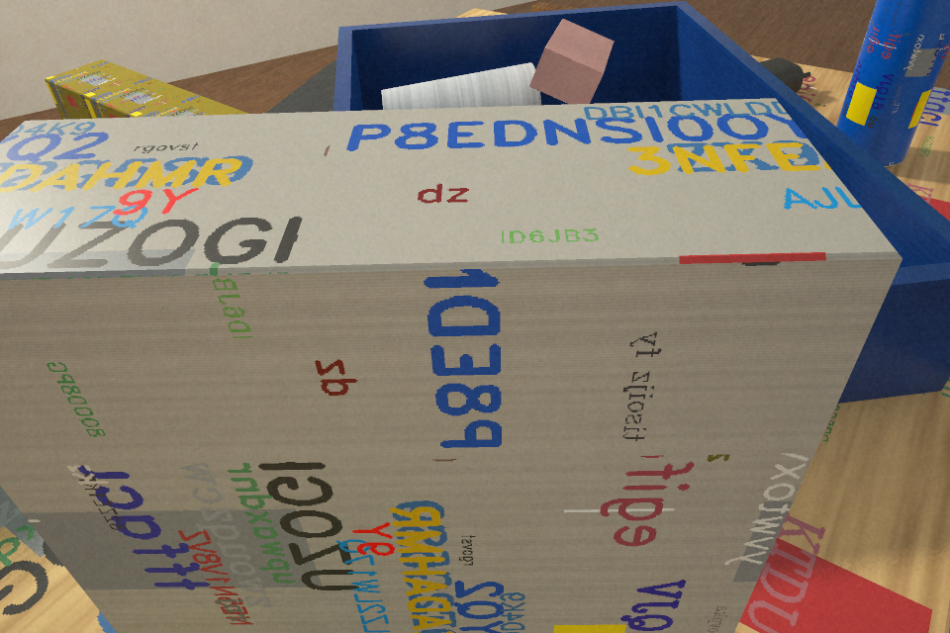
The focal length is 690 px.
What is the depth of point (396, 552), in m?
0.161
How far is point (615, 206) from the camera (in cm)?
11.9
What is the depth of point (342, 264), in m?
0.109
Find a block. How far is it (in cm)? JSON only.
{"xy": [572, 63], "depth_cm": 46.3}
